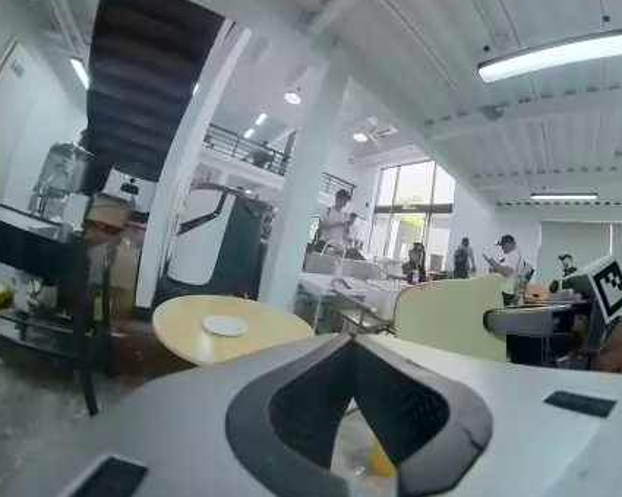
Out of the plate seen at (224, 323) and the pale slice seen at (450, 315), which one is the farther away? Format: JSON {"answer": "plate"}
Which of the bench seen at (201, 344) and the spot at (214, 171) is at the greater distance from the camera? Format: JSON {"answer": "spot at (214, 171)"}
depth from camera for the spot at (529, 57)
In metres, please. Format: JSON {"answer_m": 0.67}
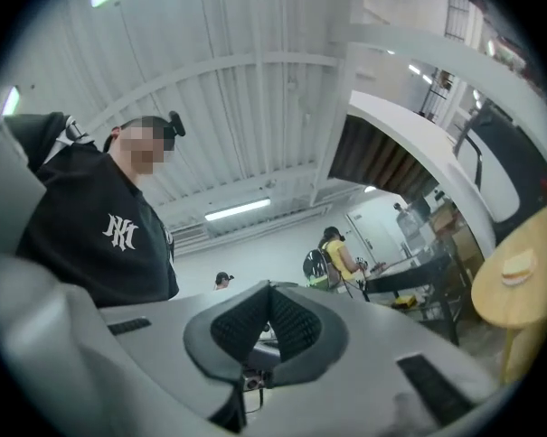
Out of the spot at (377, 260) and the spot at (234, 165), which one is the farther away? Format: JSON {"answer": "spot at (377, 260)"}
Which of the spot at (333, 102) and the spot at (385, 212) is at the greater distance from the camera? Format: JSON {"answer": "spot at (385, 212)"}
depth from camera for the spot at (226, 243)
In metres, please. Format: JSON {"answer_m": 3.44}
